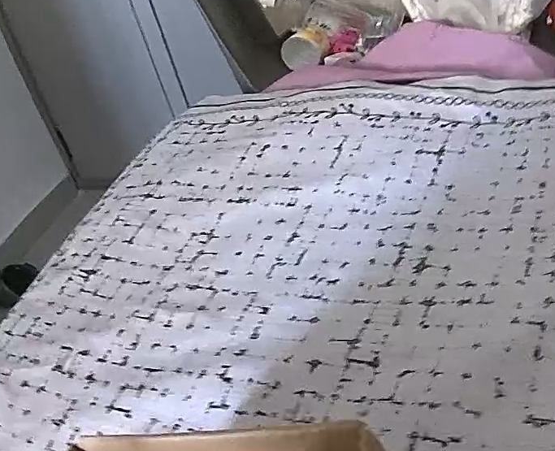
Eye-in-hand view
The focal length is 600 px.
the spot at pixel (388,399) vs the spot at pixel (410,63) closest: The spot at pixel (388,399)
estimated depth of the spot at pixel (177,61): 140.1 cm
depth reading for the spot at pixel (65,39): 147.9 cm
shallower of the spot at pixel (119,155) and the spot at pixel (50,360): The spot at pixel (50,360)
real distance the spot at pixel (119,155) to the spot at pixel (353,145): 120.3 cm
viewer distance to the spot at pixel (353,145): 58.4 cm
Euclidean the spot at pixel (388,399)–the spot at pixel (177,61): 121.1 cm
